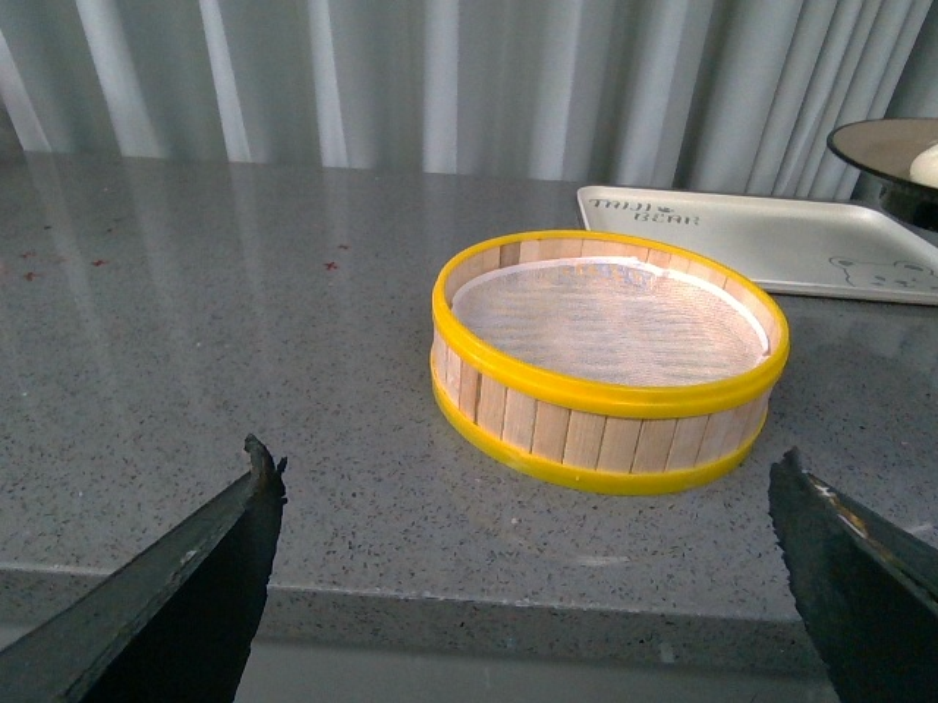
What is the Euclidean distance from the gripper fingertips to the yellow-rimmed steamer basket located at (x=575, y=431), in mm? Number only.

204

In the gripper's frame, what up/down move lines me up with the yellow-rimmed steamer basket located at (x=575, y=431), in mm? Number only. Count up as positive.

-112

